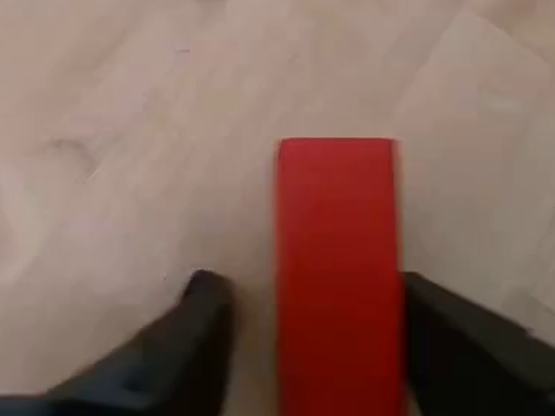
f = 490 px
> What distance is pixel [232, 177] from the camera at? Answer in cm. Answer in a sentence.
Pixel [232, 177] sits 9.4 centimetres from the camera.
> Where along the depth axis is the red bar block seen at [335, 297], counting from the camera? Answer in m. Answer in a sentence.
The estimated depth of the red bar block seen at [335, 297] from the camera is 0.079 metres.
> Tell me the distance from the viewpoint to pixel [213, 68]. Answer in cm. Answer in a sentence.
In camera coordinates, pixel [213, 68] has a depth of 9.5 centimetres.
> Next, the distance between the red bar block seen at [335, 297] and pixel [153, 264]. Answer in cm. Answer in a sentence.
Between the red bar block seen at [335, 297] and pixel [153, 264], the distance is 3.6 centimetres.
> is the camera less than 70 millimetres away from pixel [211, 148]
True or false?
False
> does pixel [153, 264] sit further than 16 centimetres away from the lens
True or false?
False
